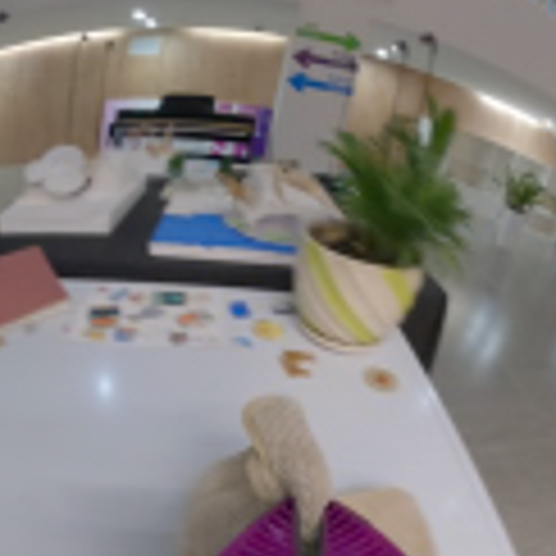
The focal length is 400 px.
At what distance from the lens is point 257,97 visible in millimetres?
5184

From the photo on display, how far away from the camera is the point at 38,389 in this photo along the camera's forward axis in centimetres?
39.3

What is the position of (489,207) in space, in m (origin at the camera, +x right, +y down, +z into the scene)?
(3.391, -1.287, 5.816)

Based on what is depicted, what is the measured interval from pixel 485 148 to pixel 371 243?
6166mm

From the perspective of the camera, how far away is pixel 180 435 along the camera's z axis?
0.375m

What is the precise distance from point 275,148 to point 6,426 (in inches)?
137.61

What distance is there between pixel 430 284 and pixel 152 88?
5.325 m

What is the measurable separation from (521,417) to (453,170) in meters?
4.820

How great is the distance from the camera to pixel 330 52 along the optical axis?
10.238ft

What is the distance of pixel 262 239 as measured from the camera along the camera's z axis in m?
0.866

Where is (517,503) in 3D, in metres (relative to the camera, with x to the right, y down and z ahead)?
(0.949, 0.858, 1.180)

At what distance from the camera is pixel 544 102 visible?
146.66 inches

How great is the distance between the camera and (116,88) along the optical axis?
4853mm

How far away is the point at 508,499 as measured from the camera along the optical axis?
3.933 feet

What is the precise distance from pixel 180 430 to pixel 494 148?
6575 millimetres

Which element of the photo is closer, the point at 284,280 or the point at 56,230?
the point at 284,280

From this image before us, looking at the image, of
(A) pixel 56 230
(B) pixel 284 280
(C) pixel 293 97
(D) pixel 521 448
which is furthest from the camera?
(C) pixel 293 97

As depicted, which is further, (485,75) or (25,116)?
(25,116)

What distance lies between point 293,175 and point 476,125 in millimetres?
5443

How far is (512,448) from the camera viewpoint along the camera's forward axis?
57.74 inches

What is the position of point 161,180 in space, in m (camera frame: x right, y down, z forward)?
(-0.423, -0.369, 1.390)

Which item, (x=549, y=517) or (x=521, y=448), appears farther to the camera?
(x=521, y=448)

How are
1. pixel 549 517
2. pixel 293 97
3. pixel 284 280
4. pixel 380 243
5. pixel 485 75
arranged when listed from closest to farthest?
1. pixel 380 243
2. pixel 284 280
3. pixel 549 517
4. pixel 293 97
5. pixel 485 75
